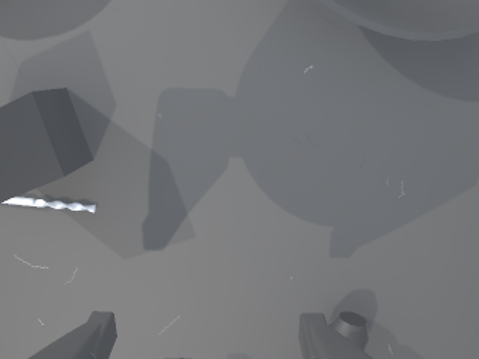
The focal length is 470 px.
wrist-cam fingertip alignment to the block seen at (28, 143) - 6.4 cm to the left and 7.1 cm up
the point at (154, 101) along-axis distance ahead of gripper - 3.8 cm
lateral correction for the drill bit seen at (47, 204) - 7.2 cm to the left
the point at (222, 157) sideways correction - 0.6 cm to the right
